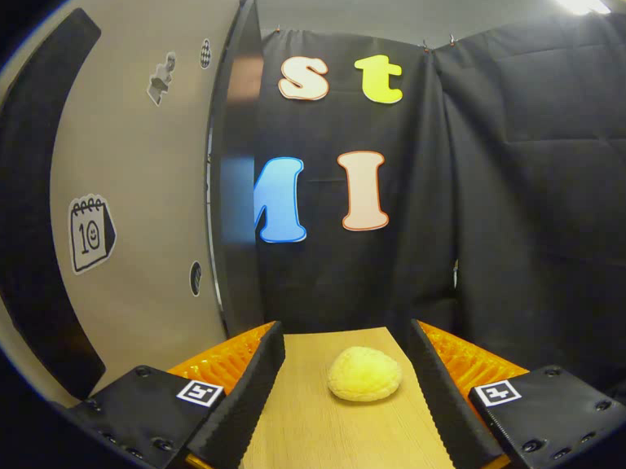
How far into the scene is the surface at column 357, row 92, counting from the camera in mm? Return JSON.
Answer: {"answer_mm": 784}
Let me check the distance from the surface at column 496, row 329 to the surface at column 501, row 119. (in mm) Return JSON.
Answer: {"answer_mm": 762}
Work out which of the surface at column 294, row 370 and the surface at column 267, row 179 is closer to the camera. Return JSON.
Answer: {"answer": "surface at column 294, row 370"}
Camera-to-surface at column 496, row 329 range in mm? Return JSON.
Answer: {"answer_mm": 614}
Measure the surface at column 294, row 370 to the surface at column 267, row 179, straight line. (in mm) Return JSON.
Answer: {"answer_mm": 584}
